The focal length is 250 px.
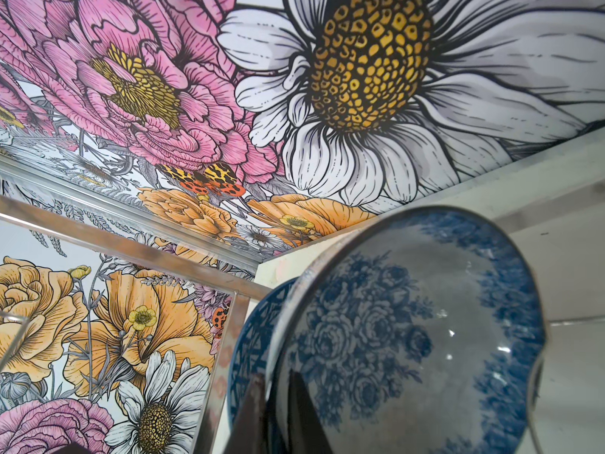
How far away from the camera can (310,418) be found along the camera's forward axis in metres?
0.07

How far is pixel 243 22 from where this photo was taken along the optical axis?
6.91 inches

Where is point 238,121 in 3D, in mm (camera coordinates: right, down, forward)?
(-67, -101, 262)

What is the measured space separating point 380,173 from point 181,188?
0.36 m

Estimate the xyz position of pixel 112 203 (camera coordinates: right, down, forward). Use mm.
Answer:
(-498, -57, 616)

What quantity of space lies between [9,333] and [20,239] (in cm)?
20.2

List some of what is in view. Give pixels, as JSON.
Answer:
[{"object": "dark blue bowl", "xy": [250, 341]}, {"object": "floral blue bowl", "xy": [411, 334]}]

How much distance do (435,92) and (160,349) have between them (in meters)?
0.74

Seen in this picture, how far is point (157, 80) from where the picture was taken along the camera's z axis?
0.24 meters

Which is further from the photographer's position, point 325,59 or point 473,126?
point 473,126

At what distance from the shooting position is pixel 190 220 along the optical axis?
629mm

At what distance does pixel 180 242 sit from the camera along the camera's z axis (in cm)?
69.0

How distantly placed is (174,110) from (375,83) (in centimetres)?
20.8

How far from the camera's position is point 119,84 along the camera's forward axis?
254mm

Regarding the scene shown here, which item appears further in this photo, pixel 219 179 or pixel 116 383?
pixel 116 383

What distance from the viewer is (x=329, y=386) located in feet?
0.40

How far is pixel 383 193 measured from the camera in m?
0.31

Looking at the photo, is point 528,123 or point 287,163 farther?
point 287,163
